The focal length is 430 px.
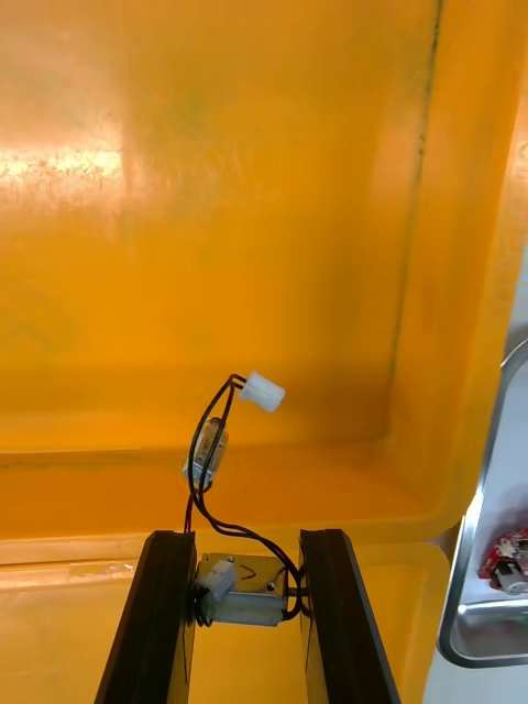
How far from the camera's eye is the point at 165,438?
0.855 feet

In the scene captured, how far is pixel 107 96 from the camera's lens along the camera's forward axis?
20.5cm

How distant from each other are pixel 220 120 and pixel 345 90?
0.07m

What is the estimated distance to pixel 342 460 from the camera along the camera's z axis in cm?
26.2

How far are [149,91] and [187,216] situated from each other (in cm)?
6.0

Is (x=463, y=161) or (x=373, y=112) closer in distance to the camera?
(x=463, y=161)

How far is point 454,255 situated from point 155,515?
7.56 inches

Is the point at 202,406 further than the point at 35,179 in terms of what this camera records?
Yes

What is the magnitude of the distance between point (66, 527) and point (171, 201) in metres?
0.17

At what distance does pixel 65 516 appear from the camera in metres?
0.21

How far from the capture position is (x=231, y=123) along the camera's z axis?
0.701 ft

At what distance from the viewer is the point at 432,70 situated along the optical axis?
0.22m

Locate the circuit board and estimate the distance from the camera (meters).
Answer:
[507, 556], 0.303 meters

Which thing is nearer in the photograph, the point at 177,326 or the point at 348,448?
the point at 177,326

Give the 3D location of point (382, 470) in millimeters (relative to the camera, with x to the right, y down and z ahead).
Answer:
(76, 76, 253)

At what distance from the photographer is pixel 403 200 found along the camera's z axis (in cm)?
23.4

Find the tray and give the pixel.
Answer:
[468,616]

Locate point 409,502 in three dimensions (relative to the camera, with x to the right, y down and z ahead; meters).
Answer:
(0.082, 0.085, 0.226)

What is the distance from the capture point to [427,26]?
8.27 inches
